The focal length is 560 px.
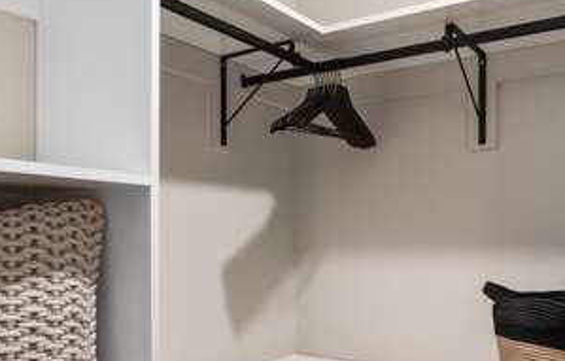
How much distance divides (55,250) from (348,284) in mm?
1047

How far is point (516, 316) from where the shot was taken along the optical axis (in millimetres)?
1085

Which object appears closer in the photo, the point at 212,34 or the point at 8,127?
the point at 8,127

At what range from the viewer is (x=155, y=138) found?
3.35 ft

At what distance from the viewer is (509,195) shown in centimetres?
153

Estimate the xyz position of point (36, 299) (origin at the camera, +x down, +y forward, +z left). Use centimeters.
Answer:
(19, 92, 37)

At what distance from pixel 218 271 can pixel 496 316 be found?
2.68ft

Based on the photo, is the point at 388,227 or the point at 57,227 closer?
the point at 57,227

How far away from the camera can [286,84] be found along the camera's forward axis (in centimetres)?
188

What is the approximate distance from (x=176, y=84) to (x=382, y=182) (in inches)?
26.2

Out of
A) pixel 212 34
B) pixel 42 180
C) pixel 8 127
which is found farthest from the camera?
pixel 212 34

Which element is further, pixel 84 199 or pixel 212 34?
pixel 212 34

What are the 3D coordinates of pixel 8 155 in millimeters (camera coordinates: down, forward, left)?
(-37, 1175, 508)

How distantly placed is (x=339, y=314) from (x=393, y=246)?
30cm

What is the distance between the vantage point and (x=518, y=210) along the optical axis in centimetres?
151

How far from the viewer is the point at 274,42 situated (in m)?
1.60

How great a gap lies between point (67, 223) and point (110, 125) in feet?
0.64

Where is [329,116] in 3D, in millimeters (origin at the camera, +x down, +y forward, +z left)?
(-170, 1577, -137)

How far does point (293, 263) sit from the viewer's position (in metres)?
1.94

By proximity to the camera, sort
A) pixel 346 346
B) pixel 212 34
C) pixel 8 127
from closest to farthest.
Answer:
pixel 8 127 → pixel 212 34 → pixel 346 346

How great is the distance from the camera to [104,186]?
1.05m

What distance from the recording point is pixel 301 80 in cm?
184

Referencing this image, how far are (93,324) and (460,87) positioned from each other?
1184 mm
